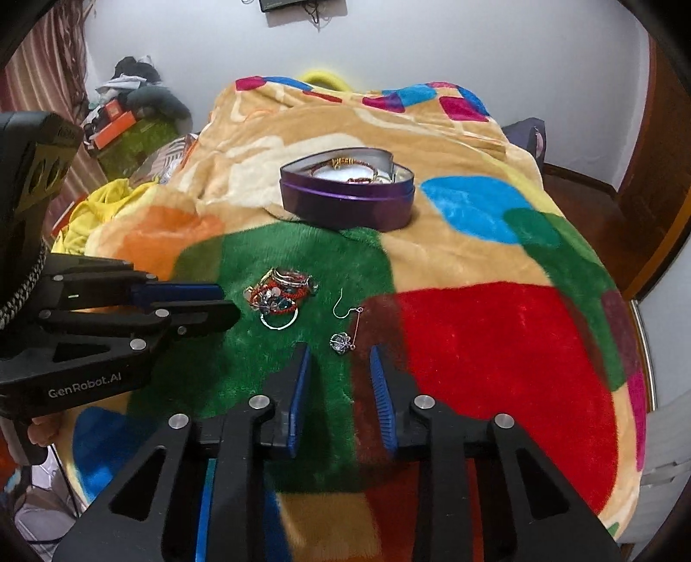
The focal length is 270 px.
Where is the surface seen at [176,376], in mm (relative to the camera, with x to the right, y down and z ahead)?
(-84, 48, 117)

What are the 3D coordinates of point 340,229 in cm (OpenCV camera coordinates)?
(0.3, -3.9, 18.2)

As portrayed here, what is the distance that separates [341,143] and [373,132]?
0.153 feet

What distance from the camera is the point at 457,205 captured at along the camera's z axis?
191 millimetres

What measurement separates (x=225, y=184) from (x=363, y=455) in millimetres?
288

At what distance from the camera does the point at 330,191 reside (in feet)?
0.550

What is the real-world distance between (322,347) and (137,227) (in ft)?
0.650

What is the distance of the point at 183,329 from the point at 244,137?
344mm

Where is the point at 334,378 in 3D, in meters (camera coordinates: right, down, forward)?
(-0.001, 0.042, 0.117)

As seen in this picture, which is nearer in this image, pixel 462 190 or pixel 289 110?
pixel 462 190

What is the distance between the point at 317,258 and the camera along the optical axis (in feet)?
0.557

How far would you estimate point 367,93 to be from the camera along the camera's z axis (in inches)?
26.26

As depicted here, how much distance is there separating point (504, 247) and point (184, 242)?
24.0 cm

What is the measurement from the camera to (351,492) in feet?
0.273

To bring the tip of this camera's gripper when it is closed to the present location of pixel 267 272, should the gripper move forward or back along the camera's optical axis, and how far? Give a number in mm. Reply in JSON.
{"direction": "forward", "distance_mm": 24}

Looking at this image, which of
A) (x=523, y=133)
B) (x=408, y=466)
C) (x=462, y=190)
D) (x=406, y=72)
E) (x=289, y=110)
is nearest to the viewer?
(x=408, y=466)

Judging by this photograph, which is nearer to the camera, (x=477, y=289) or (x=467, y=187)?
(x=477, y=289)

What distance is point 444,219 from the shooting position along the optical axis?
0.600 feet

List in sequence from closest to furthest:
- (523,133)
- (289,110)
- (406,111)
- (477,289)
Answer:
(477,289) → (289,110) → (406,111) → (523,133)

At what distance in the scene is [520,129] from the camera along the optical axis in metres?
0.919

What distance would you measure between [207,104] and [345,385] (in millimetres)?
1833

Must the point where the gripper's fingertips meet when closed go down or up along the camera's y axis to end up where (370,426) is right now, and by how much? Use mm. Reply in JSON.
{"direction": "down", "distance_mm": 23}

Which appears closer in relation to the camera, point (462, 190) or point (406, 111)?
point (462, 190)

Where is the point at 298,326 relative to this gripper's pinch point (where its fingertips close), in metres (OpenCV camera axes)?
(-0.021, -0.015, 0.009)

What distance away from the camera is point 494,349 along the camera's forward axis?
109 mm

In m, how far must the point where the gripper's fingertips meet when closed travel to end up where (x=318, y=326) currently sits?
0.020

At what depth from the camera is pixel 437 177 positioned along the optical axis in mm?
225
